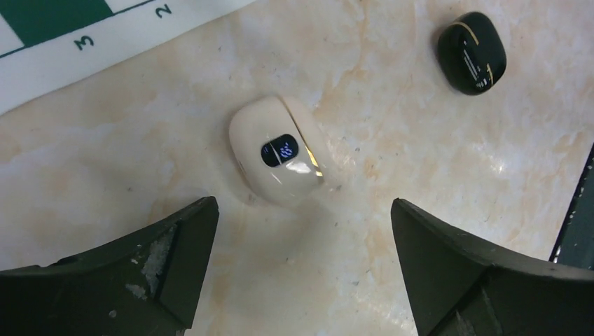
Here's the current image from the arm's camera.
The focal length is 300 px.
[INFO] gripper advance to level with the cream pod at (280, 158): 1.4 cm.
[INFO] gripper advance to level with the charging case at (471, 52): 10.4 cm.
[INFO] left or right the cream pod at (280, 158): Left.
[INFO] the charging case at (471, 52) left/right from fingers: 11.2 cm to the right.
